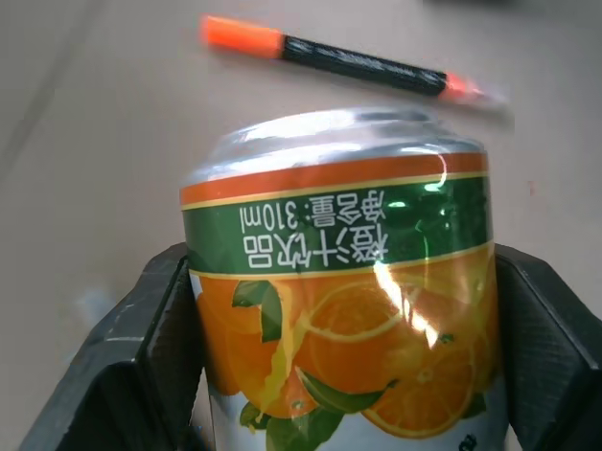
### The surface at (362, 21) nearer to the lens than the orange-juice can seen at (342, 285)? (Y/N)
N

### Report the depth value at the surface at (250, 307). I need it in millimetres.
around 64 millimetres

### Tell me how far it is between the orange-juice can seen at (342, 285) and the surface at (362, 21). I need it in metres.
around 0.166 metres

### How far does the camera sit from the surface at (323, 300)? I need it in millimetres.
around 60 millimetres

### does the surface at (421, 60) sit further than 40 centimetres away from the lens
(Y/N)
N

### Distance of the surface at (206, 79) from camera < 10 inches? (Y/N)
Y

